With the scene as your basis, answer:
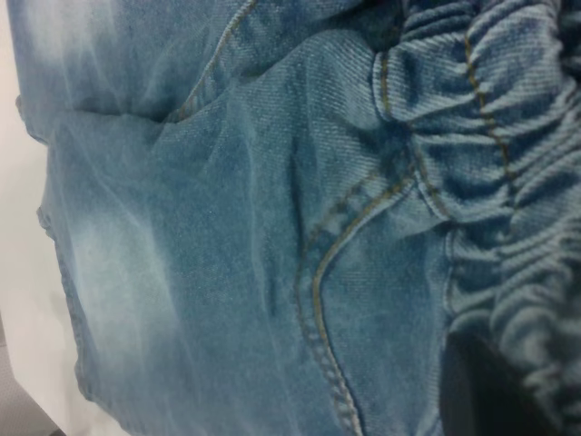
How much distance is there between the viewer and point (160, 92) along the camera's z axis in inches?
10.82

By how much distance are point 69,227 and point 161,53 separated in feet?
0.57

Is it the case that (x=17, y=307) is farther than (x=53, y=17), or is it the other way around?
(x=17, y=307)

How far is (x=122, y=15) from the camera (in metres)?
0.30

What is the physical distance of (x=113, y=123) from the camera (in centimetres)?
30.8

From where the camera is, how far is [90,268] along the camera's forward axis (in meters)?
0.38

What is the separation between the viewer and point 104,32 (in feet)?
1.04

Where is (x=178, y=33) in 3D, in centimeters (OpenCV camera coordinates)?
(-4.8, -8.6, 25.0)

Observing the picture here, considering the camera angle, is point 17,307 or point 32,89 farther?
point 17,307

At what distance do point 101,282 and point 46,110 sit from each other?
0.15m

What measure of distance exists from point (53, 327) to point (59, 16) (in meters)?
0.35

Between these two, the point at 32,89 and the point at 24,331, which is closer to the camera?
the point at 32,89

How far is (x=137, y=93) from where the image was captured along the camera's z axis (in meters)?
0.30

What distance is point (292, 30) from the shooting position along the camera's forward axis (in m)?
0.17

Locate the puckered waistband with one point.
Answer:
[507,182]

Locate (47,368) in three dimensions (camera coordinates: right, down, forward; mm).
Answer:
(-274, 167, 643)

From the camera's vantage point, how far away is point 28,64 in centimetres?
42.9

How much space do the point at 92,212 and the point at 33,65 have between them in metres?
0.15
